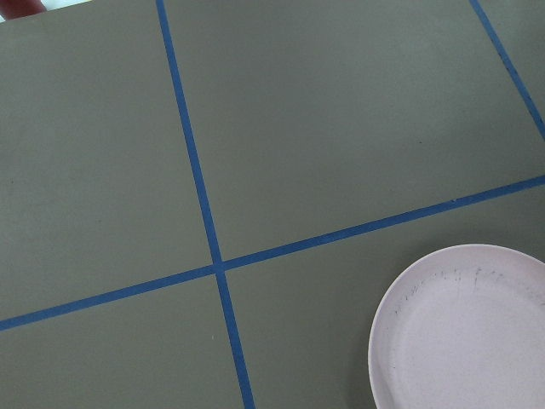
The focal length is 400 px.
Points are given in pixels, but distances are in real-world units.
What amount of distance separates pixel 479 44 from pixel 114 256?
1.661 feet

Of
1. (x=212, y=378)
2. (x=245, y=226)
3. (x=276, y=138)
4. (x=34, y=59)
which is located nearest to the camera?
(x=212, y=378)

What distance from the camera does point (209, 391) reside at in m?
0.387

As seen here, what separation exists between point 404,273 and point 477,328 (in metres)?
0.094

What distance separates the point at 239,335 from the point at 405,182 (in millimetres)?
245

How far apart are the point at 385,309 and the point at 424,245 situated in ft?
0.284

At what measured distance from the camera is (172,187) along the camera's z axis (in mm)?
452

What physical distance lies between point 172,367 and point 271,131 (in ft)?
0.911

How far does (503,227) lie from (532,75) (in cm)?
20.2

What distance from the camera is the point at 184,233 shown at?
1.427 feet

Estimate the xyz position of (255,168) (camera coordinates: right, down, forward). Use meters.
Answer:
(-0.020, -0.044, 0.455)

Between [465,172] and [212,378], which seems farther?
[465,172]

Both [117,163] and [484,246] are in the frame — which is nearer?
[484,246]

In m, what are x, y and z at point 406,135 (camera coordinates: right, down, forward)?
(0.156, -0.083, 0.462)

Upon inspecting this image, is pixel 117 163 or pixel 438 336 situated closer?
pixel 438 336

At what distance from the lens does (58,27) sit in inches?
20.63

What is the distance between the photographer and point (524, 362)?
38.4 centimetres

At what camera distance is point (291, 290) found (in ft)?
1.357

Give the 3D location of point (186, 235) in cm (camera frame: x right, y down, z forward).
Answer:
(-9.4, 3.1, 43.4)

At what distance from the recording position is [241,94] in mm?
485

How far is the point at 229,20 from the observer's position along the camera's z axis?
0.519 metres

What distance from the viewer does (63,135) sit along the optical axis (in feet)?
1.559

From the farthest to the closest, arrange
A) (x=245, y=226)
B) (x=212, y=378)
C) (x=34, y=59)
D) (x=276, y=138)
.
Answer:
(x=34, y=59)
(x=276, y=138)
(x=245, y=226)
(x=212, y=378)
